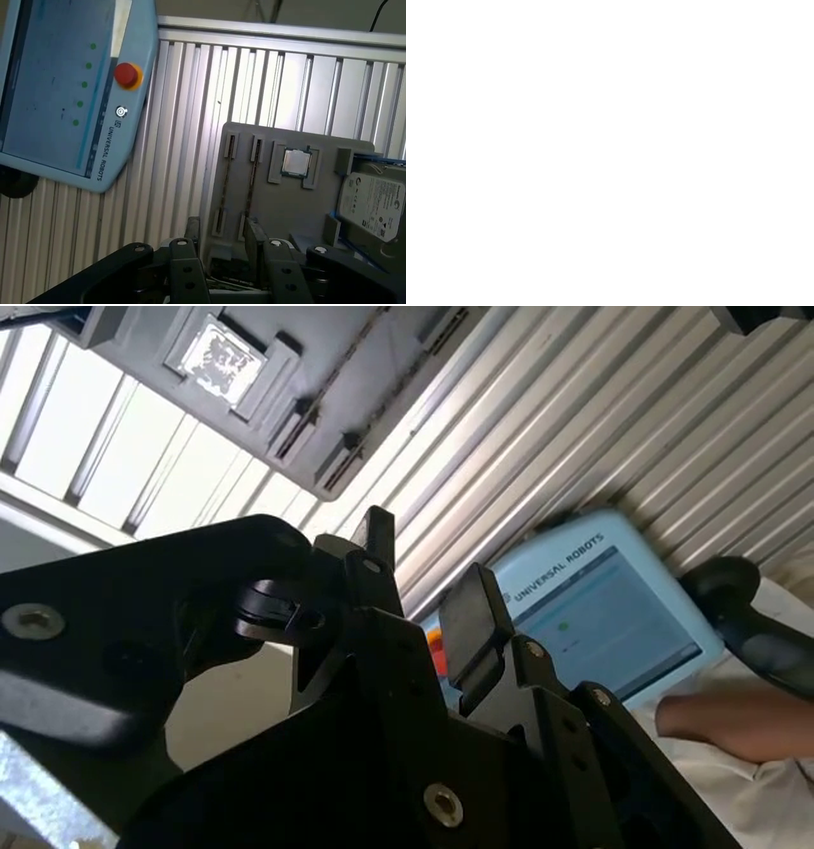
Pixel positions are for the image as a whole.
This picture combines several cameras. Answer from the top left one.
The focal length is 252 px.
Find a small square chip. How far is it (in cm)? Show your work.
Pixel: (295, 162)
Edge pixels: (283, 160), (308, 165)
Span in pixels = √((308 − 283)² + (165 − 160)²) = 25 px
Real span ≈ 3.3 cm
Distance from the camera = focal length × real span / span in pixels = 252 × 3.3 / 25 = 33.3 cm
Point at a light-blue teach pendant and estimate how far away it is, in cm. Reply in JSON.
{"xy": [57, 82], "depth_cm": 35.6}
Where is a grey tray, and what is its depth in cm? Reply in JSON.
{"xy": [299, 209], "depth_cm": 34.6}
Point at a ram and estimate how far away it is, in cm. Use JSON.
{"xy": [225, 187], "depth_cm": 35.2}
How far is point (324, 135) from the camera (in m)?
0.339
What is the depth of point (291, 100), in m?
0.348
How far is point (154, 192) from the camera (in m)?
0.379
